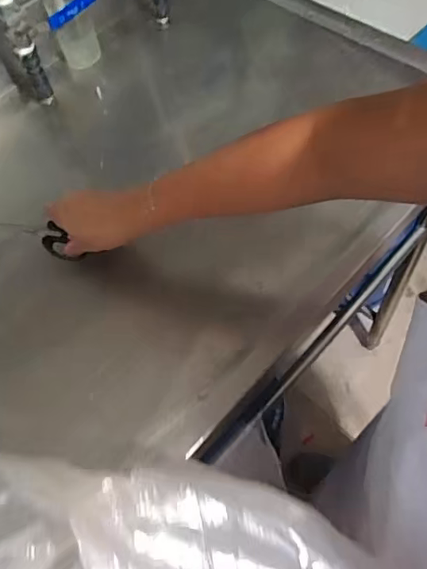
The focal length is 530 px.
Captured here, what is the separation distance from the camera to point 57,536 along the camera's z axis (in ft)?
1.05

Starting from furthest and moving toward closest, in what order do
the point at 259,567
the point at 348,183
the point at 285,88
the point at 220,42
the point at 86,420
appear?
the point at 220,42
the point at 285,88
the point at 86,420
the point at 348,183
the point at 259,567

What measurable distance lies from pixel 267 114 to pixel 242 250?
11.22 inches

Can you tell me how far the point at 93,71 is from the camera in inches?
33.85

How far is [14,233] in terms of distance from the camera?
0.81m

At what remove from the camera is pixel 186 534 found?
30.1cm

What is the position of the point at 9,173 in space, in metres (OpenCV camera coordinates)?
(-0.305, -0.166, 0.790)

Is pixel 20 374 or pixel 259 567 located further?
pixel 20 374

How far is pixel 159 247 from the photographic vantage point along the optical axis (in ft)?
2.17

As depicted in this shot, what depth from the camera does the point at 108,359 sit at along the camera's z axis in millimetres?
641

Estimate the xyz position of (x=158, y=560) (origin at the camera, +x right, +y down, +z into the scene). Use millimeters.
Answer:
(-30, 150, 289)

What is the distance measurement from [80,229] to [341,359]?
1.09m

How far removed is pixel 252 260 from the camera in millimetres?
661

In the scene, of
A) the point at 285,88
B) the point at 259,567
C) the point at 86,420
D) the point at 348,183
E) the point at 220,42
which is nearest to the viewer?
the point at 259,567

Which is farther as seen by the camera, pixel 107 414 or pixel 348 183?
pixel 107 414

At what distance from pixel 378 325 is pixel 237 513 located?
120.3 cm

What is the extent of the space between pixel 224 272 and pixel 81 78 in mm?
438

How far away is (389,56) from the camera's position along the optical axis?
0.81 m

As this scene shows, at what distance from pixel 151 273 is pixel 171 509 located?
392mm

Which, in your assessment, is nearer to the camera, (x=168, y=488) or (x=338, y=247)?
(x=168, y=488)

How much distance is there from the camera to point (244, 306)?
661 mm

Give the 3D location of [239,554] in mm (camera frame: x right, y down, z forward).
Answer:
(15, 156, 306)

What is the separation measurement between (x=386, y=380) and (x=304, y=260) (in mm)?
994
